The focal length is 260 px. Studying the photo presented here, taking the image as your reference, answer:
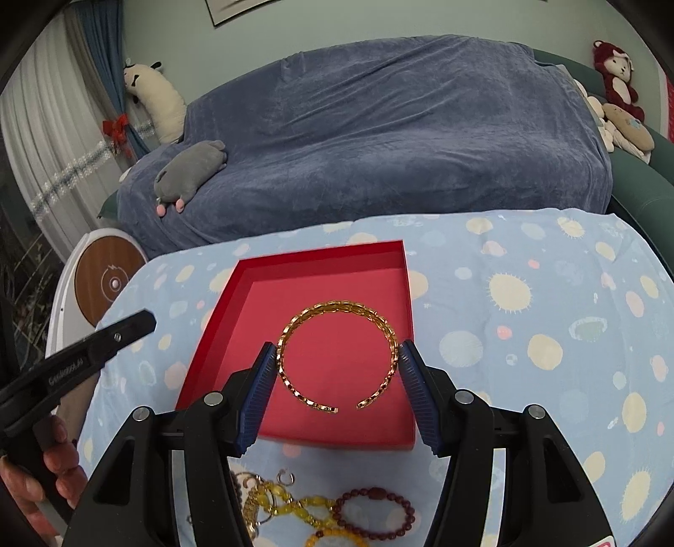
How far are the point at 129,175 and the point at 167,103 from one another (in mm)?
678

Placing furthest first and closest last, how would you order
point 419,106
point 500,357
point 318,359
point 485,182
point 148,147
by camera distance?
1. point 148,147
2. point 419,106
3. point 485,182
4. point 318,359
5. point 500,357

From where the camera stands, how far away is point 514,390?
0.200 m

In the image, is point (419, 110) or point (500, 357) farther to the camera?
point (419, 110)

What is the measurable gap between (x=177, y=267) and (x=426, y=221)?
0.535 m

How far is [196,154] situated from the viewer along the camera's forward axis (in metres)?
1.019

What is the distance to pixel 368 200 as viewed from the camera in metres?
0.813

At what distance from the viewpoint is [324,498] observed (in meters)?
0.174

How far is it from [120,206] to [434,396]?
1463mm

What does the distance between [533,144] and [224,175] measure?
51.57 inches

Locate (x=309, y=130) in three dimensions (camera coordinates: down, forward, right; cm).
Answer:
(-70.0, 104.7, -13.1)

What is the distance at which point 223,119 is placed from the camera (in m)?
1.167

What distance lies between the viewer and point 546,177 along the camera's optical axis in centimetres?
63.8

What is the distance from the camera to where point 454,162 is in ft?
2.346

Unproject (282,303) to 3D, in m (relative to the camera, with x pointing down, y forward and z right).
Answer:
(0.028, 0.358, -0.079)

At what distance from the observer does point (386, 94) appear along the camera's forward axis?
0.913 meters

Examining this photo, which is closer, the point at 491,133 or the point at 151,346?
the point at 151,346

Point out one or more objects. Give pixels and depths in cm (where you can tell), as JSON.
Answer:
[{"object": "gold bangle", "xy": [337, 356]}, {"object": "red tray", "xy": [236, 320], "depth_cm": 35.2}]
